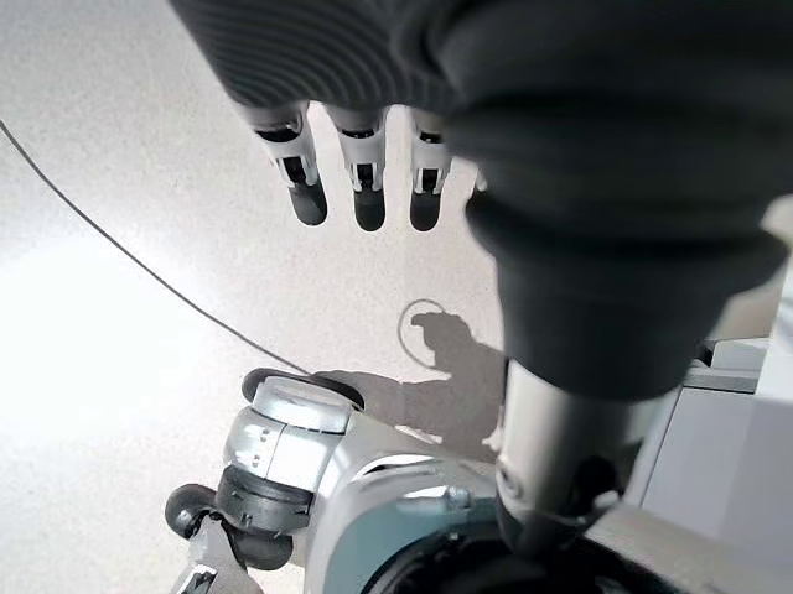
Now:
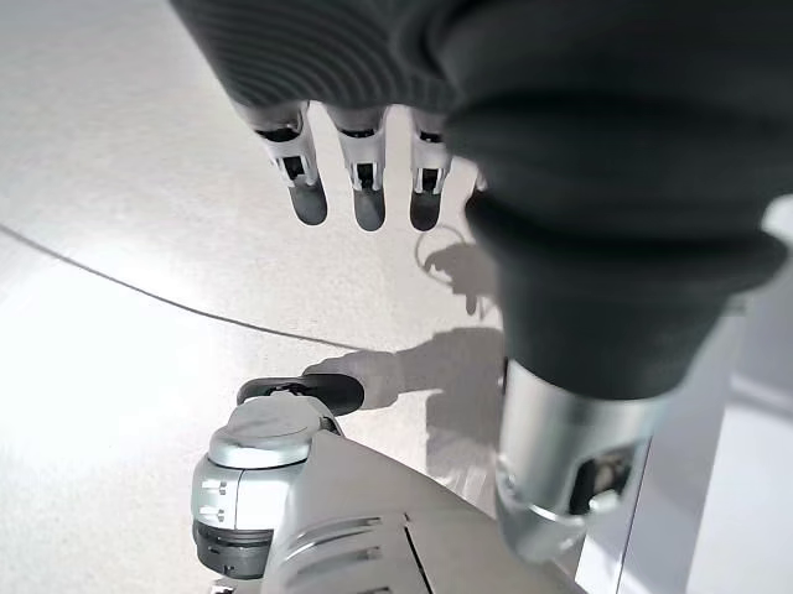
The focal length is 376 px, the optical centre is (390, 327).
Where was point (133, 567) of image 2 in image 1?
[90, 537]
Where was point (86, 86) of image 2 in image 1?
[179, 77]
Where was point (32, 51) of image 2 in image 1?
[140, 37]
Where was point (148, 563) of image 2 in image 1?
[106, 537]
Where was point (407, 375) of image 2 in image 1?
[405, 399]
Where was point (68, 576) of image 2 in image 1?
[21, 531]
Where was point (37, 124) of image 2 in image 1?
[127, 97]
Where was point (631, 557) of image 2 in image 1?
out of view
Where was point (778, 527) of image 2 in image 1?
out of view
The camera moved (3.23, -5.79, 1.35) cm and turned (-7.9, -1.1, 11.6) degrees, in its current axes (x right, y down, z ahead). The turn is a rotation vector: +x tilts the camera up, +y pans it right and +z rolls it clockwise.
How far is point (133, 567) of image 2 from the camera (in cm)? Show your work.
In image 1: (90, 537)
Lens distortion: small
With the camera's turn undone = (90, 537) rotated by (7.9, 1.1, -11.6) degrees = (161, 521)
Shift in y = 521 - 567 = -46 px
Pixels from centre = 521 - 327 = 194 px
Depth = (focal length * move down - pixels from centre * move ahead) / shift = (376 * (-5.79) - 194 * 1.35) / (-46) = (-2177.04 - 261.9) / (-46) = -2438.94 / (-46) = 53.0 cm
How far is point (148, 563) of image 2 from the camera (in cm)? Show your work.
In image 1: (106, 537)
Lens distortion: small
With the camera's turn undone = (106, 537) rotated by (7.9, 1.1, -11.6) degrees = (176, 518)
Shift in y = 518 - 563 = -45 px
Pixels from centre = 518 - 327 = 191 px
Depth = (focal length * move down - pixels from centre * move ahead) / shift = (376 * (-5.79) - 191 * 1.35) / (-45) = (-2177.04 - 257.85) / (-45) = -2434.89 / (-45) = 54.1 cm
